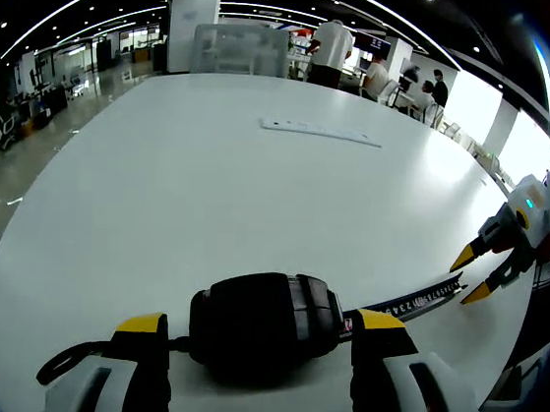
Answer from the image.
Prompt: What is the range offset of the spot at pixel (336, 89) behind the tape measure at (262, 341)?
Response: 79.7 centimetres.

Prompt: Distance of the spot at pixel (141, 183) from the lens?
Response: 22.1 centimetres.

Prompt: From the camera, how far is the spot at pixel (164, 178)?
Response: 23.5 centimetres.

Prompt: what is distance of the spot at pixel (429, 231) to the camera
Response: 25.9 centimetres.

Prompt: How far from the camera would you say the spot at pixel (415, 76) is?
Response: 291.1 centimetres.

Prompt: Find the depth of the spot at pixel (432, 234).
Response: 25.6 centimetres.

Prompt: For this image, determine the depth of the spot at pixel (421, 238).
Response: 24.4 centimetres.

